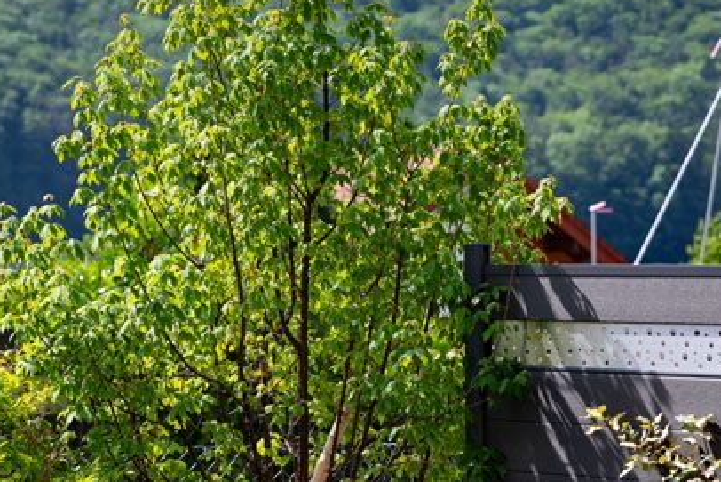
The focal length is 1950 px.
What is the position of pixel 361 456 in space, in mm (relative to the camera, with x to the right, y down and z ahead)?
(4, 913, 8281)

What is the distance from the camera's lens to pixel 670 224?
55736 millimetres

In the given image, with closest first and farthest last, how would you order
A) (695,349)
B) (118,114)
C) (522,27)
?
(695,349) < (118,114) < (522,27)

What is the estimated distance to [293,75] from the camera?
7.91 m

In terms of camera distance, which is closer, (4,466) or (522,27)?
(4,466)

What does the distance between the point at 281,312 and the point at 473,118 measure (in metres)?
1.15

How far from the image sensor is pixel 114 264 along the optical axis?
8.24 meters

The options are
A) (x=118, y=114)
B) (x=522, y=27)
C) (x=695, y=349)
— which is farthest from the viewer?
(x=522, y=27)

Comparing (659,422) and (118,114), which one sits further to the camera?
(118,114)

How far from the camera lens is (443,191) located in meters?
8.08

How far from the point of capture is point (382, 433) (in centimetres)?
825

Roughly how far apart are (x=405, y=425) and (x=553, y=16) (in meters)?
53.2

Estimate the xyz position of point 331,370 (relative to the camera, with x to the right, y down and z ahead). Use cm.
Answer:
(-13, 55, 834)

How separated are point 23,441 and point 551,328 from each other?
7.20ft

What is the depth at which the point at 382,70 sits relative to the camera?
8.07m

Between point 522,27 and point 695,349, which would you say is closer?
point 695,349

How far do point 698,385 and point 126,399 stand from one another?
96.1 inches

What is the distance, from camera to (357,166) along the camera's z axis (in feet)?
26.3

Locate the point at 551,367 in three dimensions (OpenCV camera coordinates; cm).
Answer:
(73, 48, 750)

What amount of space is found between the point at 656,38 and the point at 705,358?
177ft

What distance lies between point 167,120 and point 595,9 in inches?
2109

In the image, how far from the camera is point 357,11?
27.3 ft

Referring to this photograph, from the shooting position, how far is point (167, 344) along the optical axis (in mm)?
8036
